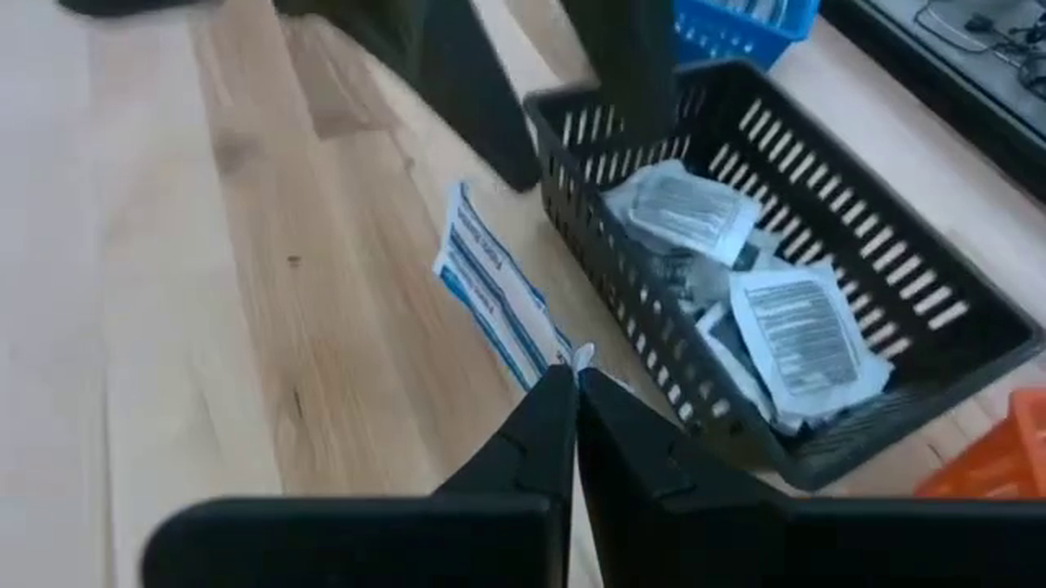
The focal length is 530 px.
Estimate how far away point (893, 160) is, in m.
0.292
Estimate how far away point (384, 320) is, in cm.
19.2
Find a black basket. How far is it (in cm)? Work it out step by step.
Position in the image: (950, 329)
Edge pixels: (553, 92), (915, 426)
Size in pixels = √((915 − 553)² + (426 − 92)²) = 493 px
Real size ≈ 15.3 cm
Distance = focal length × real size / size in pixels = 530 × 15.3 / 493 = 16.4 cm
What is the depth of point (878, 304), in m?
0.200
